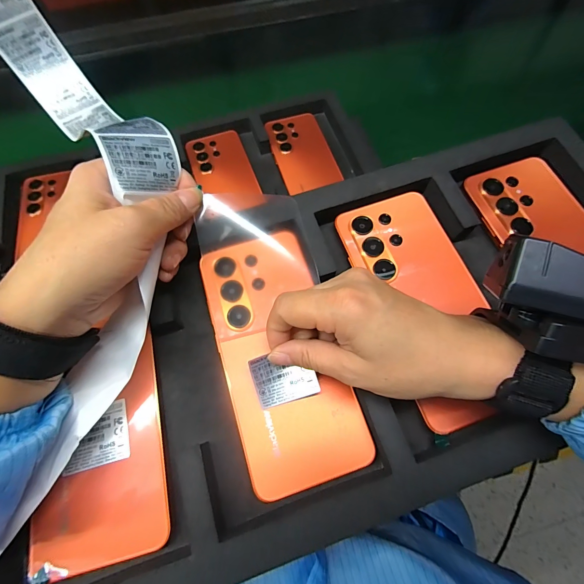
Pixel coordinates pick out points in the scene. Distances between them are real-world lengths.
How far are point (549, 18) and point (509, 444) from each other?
72.07 inches

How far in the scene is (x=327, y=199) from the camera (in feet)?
0.793

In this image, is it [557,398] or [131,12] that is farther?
[131,12]

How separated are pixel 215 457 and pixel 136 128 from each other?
8.29 inches

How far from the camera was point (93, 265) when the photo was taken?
14.7 cm

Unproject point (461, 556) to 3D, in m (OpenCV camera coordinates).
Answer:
(0.129, 0.201, 0.239)

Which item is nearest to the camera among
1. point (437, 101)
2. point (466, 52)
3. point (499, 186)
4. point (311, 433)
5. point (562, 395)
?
point (562, 395)

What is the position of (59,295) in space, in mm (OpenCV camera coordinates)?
(-107, 2, 144)

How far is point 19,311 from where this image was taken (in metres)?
0.140

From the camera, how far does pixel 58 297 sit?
144 mm

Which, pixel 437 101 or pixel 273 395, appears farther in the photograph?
pixel 437 101

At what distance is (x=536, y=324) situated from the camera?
139mm

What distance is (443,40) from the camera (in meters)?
1.449

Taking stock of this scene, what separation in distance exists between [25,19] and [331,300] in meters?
0.329

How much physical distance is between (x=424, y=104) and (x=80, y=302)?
6.565ft

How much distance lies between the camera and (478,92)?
5.056ft

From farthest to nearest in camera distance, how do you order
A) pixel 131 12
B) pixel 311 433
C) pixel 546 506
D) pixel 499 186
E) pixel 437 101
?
1. pixel 437 101
2. pixel 546 506
3. pixel 131 12
4. pixel 499 186
5. pixel 311 433

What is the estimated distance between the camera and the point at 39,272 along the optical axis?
143mm

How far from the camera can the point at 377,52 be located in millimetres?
1567

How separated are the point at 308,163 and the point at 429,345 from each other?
347 millimetres

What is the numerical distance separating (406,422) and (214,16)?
2.679ft

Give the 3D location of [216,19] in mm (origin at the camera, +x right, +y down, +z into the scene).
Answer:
(-154, -556, 639)
